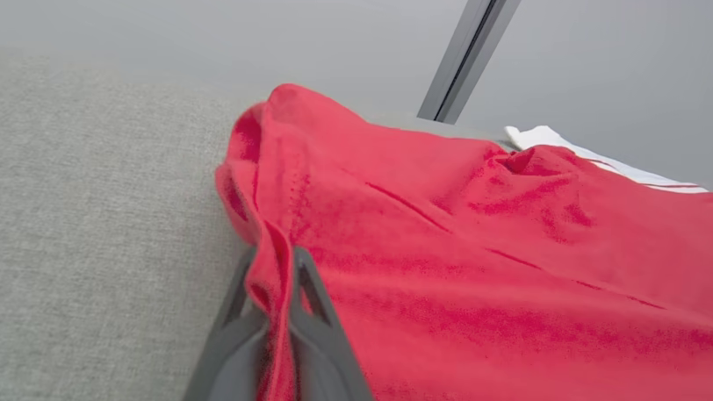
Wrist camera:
Operator: From the camera's point of view, is pixel (164,361) more than 0.2 metres away?
Robot: no
Operator: Work out how far the red cloth at (515,316) is from the camera's viewpoint. Roughly is fine. Reply in plain English.
Robot: The camera is 0.18 metres from the red cloth at (515,316).
Operator: What distance is there between the red cloth at (515,316) and pixel (622,235)? Roughly is fine. Reply in plain English.
Robot: ~0.12 metres
